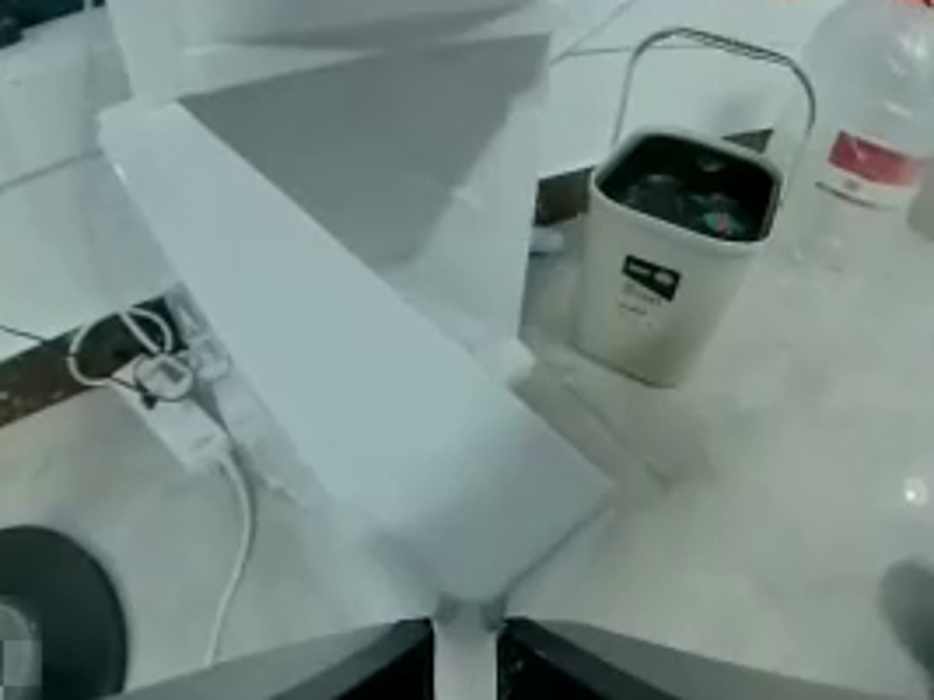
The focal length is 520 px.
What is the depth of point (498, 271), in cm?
52.5
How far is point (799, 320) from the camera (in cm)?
71.9
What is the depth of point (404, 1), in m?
0.242
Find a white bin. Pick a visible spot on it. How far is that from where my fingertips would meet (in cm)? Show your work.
Where the fingertips would meet: at (500, 603), depth ~ 11.0 cm
White bin: at (662, 281), depth ~ 52.2 cm
Forward = object depth - fingertip depth = 52.2 - 11.0 = 41.2 cm
Right of the fingertips ~ 19.7 cm
Down from the fingertips ~ -13.6 cm
Distance = sqrt(forward**2 + right**2 + down**2) = sqrt(41.2**2 + 19.7**2 + (-13.6)**2) = 47.6 cm
